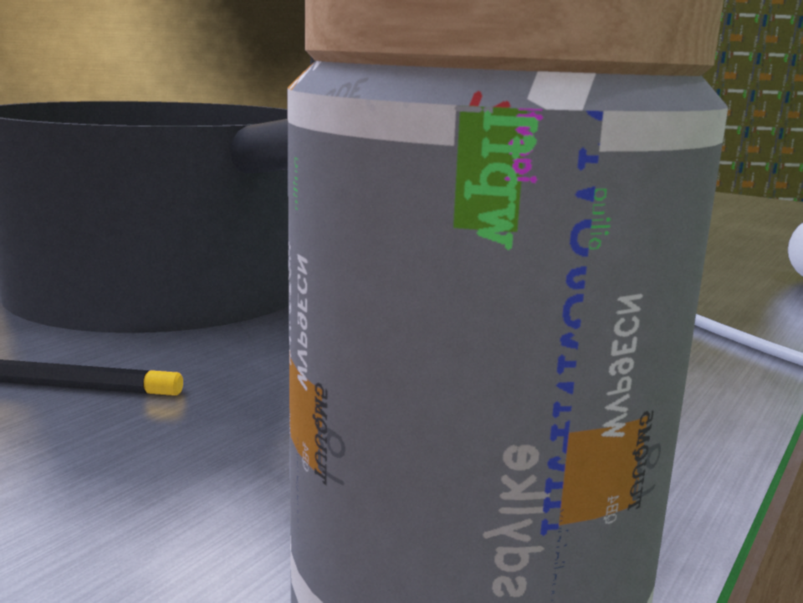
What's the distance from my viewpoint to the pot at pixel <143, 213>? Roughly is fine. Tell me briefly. Close to 36 centimetres.
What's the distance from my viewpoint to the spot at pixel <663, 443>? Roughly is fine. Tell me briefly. Close to 15 centimetres.
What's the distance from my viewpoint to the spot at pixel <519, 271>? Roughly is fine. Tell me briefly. Close to 12 centimetres.
